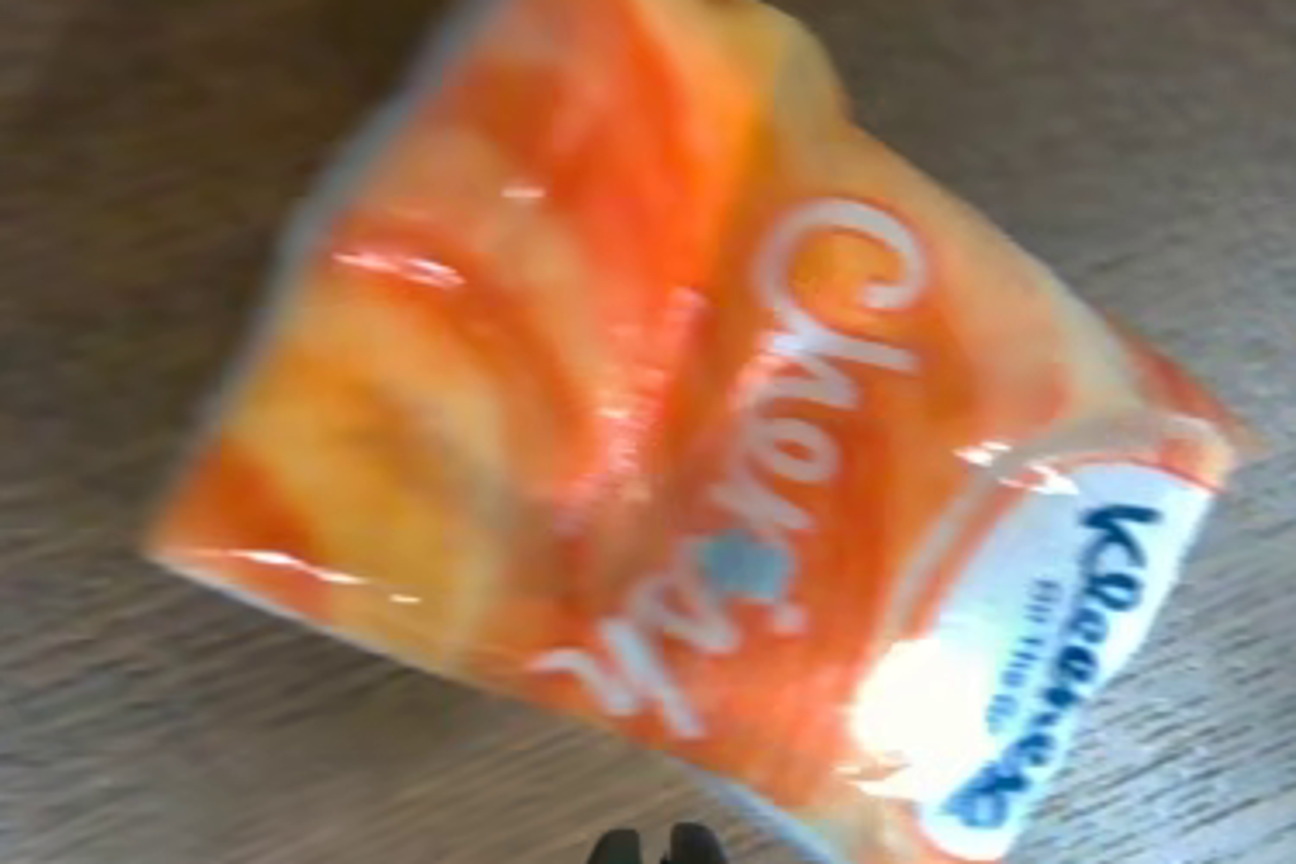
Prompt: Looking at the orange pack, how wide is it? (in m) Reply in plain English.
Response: Around 0.046 m across.

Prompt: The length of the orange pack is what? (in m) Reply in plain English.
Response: 0.070 m.

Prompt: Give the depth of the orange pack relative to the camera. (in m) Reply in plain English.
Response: That's 0.078 m.

